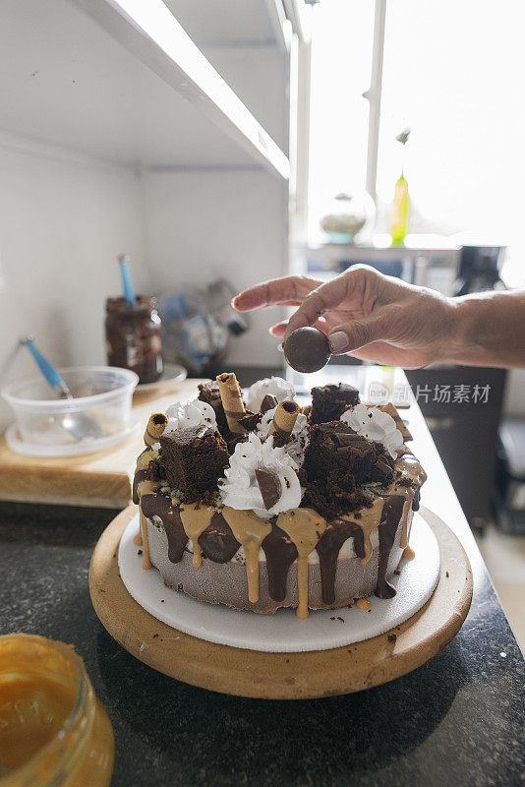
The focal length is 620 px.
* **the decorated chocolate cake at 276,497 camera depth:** 45.7 centimetres.
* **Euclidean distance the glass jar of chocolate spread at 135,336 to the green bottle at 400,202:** 68.2 centimetres.
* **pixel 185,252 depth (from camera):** 116.2 centimetres.
